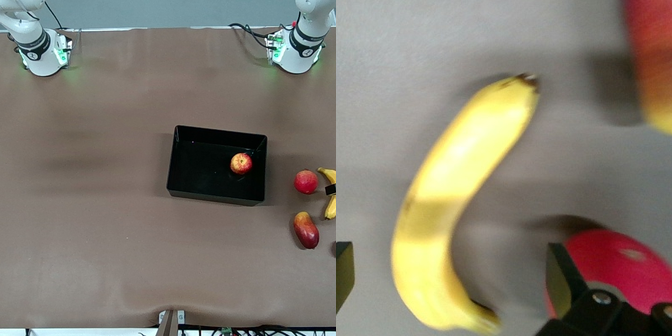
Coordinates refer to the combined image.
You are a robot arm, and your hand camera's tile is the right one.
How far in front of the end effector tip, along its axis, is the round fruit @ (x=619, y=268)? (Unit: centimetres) 1.3 centimetres
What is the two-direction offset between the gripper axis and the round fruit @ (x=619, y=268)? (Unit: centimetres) 9.2 centimetres to the right and 1.1 centimetres down
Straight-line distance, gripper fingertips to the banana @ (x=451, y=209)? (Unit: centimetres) 3.9 centimetres
